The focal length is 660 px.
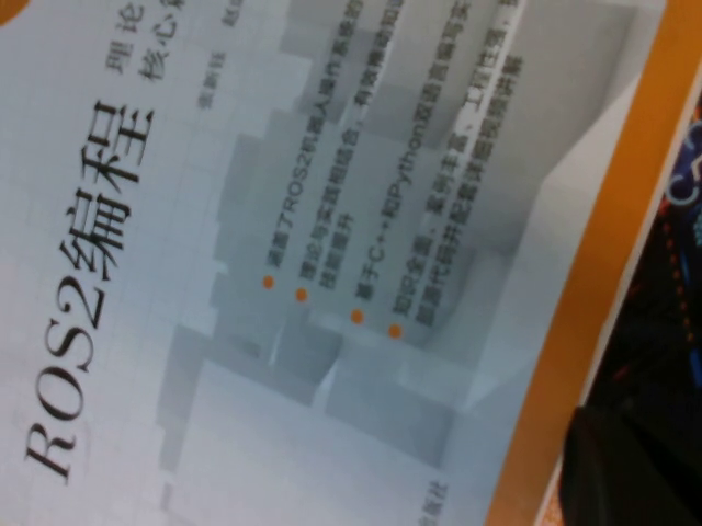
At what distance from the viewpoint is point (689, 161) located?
0.447 ft

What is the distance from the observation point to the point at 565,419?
11.8 centimetres

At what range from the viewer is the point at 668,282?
0.448 ft

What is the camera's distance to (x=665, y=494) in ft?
0.280

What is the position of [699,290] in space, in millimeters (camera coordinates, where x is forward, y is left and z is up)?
(134, -70, -3)

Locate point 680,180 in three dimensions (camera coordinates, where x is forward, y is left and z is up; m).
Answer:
(0.137, -0.068, 0.020)

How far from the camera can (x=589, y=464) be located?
0.332 ft

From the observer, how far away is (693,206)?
0.135 m

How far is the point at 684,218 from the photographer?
0.136m

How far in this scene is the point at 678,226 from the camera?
5.37 inches

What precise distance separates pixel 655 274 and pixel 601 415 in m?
0.042

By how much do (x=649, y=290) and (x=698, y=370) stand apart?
18 mm

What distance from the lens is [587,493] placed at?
10.2cm

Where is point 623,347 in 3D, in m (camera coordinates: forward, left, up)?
(0.139, -0.057, -0.015)
